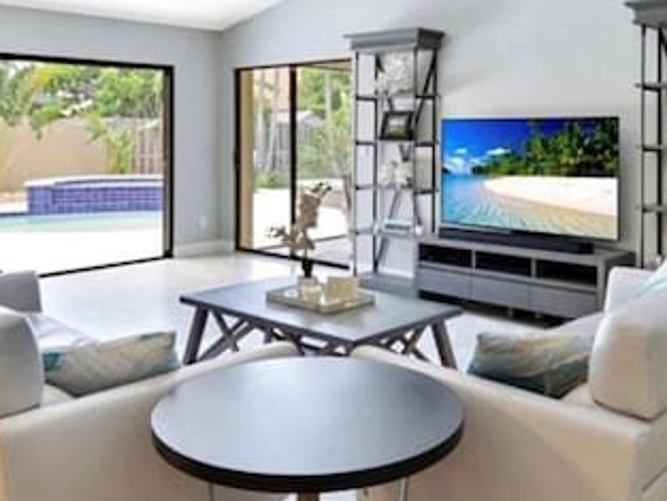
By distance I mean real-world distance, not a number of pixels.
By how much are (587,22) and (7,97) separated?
5368 millimetres

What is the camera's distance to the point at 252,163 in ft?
27.4

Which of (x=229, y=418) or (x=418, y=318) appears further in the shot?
(x=418, y=318)

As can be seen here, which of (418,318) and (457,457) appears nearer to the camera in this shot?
(457,457)

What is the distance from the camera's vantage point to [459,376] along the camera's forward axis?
2197 millimetres

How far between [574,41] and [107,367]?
417 cm

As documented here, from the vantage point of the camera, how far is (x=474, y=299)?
553 cm

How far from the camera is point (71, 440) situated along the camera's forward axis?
6.51 ft

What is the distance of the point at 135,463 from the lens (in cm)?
211

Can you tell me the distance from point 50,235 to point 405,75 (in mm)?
4526

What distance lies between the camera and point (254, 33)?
7788 millimetres

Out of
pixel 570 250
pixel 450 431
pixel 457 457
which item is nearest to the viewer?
pixel 450 431

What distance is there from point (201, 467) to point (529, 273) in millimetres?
3925

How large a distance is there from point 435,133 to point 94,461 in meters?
4.56

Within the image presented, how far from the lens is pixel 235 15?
773 cm

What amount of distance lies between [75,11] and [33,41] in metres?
0.48

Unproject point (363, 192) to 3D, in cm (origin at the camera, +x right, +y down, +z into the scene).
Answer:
(27, -51, 679)

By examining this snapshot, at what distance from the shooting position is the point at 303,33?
7.25 m

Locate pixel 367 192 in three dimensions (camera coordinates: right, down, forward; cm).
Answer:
(31, -51, 675)

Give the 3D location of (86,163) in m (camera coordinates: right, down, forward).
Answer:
(-2.63, -0.94, 8.43)

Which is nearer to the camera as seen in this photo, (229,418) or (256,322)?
(229,418)

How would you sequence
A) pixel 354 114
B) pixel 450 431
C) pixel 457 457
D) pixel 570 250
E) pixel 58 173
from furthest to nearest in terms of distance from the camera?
1. pixel 58 173
2. pixel 354 114
3. pixel 570 250
4. pixel 457 457
5. pixel 450 431

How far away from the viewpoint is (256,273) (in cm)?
720
